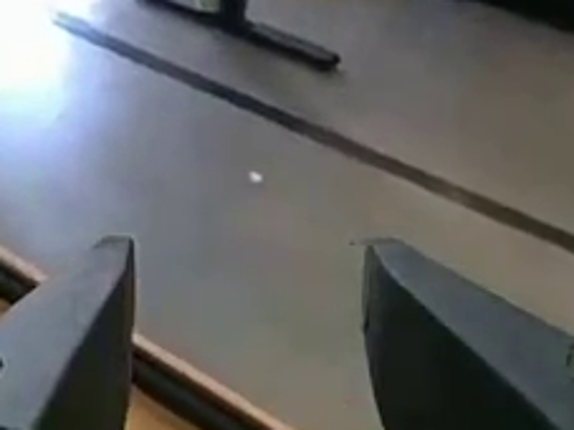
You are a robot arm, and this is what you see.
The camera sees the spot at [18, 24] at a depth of 2.49 m.
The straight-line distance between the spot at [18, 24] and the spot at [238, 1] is 0.72 m.
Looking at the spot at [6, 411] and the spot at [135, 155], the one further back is the spot at [135, 155].
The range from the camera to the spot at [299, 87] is 2.47 m.
